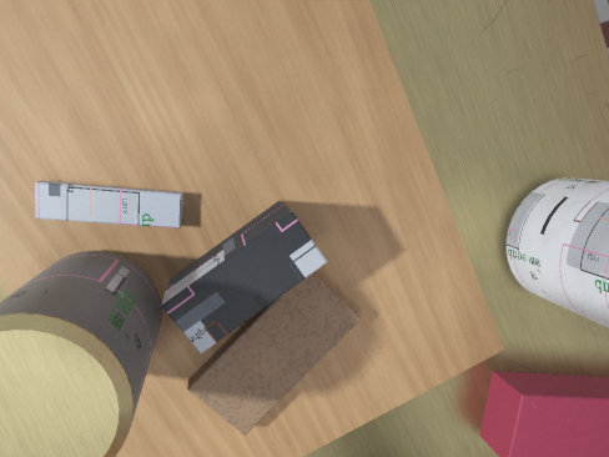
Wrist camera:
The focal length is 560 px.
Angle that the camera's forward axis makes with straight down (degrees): 12°
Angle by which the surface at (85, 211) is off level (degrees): 0°
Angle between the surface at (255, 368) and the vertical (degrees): 90°
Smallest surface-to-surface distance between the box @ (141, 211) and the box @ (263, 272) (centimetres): 2 cm
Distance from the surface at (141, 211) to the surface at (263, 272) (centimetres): 8 cm
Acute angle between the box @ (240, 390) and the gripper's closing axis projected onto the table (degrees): 44°
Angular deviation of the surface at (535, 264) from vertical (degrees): 0°
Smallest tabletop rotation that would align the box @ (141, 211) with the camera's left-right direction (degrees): 5°
